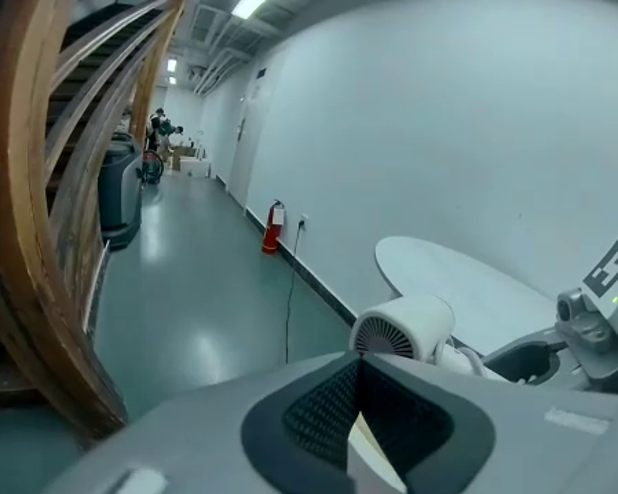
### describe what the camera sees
A hallway with a shiny grey-green floor and white walls, a fire extinguisher by the right wall, a wooden structure on the left, a rounded white appliance with a vented end near the gripper, and clutter at the far end.

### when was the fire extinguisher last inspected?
Can't tell the last inspection date from this photo.

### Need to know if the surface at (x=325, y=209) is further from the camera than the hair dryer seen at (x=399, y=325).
yes

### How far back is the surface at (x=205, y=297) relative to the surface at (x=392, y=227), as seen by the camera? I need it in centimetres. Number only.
29.9

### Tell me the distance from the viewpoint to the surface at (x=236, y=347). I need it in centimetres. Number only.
102.8

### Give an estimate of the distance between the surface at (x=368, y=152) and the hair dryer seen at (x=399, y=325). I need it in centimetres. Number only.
119.3

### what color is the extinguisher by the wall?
Red

